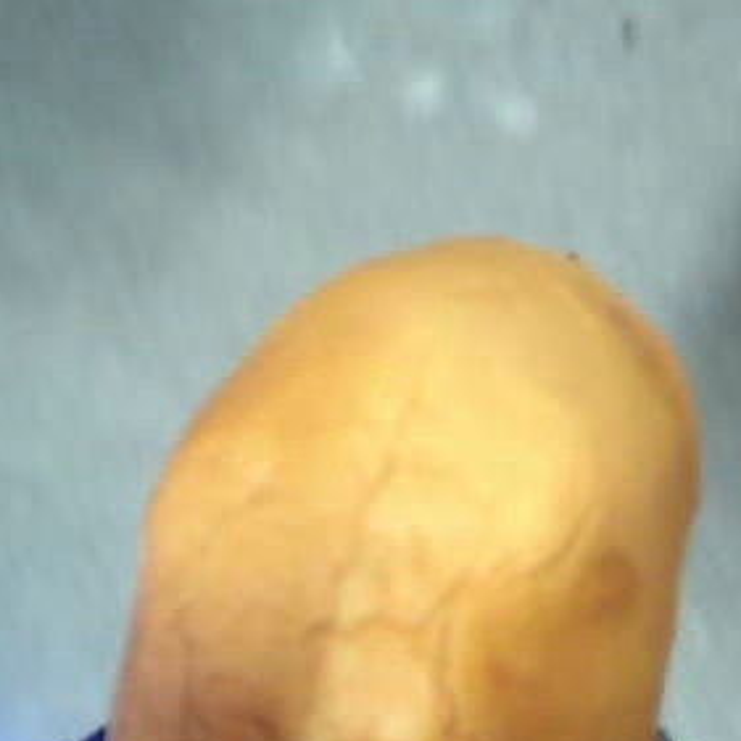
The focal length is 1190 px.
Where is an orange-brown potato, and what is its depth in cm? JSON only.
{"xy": [388, 689], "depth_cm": 9.1}
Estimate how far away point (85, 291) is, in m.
0.327
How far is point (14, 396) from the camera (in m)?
0.329
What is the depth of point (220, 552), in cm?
9.7
